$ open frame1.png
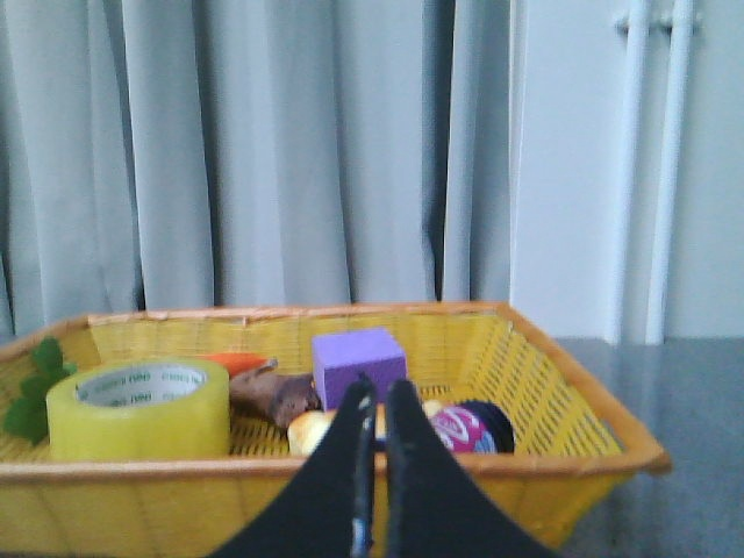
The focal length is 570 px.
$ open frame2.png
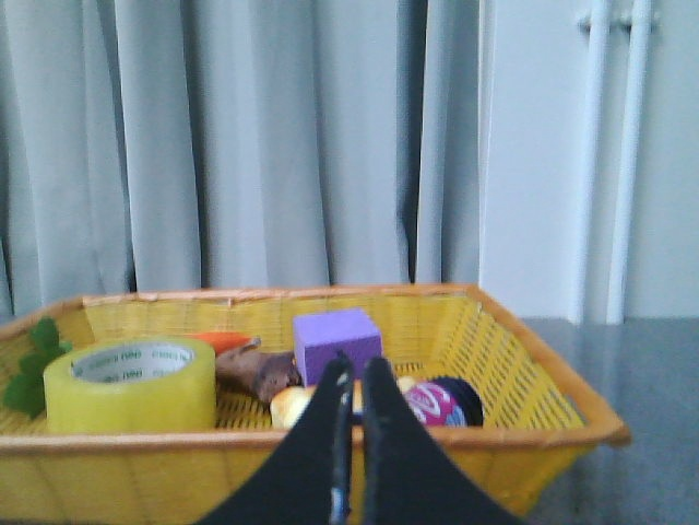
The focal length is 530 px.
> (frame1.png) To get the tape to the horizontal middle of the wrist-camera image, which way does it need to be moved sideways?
right
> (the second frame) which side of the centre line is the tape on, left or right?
left
